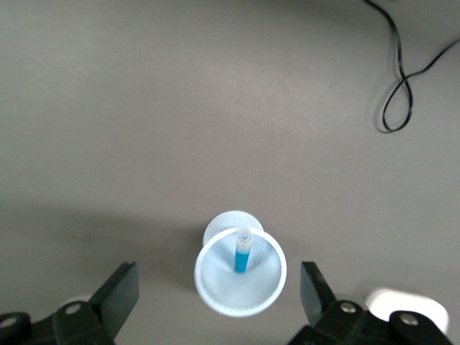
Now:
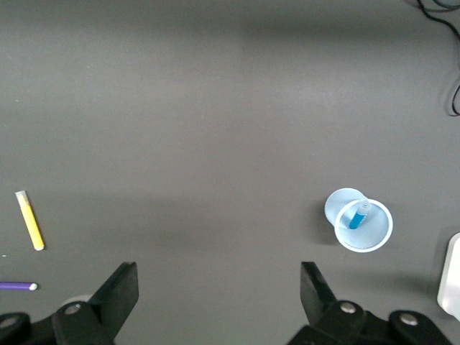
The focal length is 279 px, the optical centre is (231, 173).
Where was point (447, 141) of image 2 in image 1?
[373, 165]
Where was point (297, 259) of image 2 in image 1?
[154, 311]
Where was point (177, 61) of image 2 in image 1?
out of view
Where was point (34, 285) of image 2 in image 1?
out of view
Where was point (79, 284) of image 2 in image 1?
out of view
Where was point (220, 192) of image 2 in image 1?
[42, 192]
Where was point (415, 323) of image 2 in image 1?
on the gripper
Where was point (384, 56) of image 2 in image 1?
[307, 35]
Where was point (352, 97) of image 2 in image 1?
[260, 82]
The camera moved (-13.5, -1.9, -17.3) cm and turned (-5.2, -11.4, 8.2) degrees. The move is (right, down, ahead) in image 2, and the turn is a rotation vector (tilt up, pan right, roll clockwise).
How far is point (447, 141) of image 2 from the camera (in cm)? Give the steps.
Match in image 1: (373, 165)
Lens distortion: small
Corrected for the turn = (373, 165) rotated by (5.2, 11.4, -8.2) degrees = (449, 109)
Shift in y = 109 − 141 = -32 px
Pixels from centre = 109 − 173 = -64 px
Depth = (focal length × move down − pixels from centre × move ahead) ÷ shift = (279 × (-1.9) − (-64) × (-17.3)) ÷ (-32) = (-530.1 − 1107.2) ÷ (-32) = -1637.3 ÷ (-32) = 51.2 cm
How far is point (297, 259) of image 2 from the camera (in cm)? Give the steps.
Match in image 1: (154, 311)
Lens distortion: small
Corrected for the turn = (154, 311) rotated by (5.2, 11.4, -8.2) degrees = (230, 283)
Shift in x = 230 − 297 = -67 px
Pixels from centre = 230 − 231 = -1 px
Depth = (focal length × move right − pixels from centre × move ahead) ÷ shift = (279 × (-13.5) − (-1) × (-17.3)) ÷ (-67) = (-3766.5 − 17.3) ÷ (-67) = -3783.8 ÷ (-67) = 56.5 cm
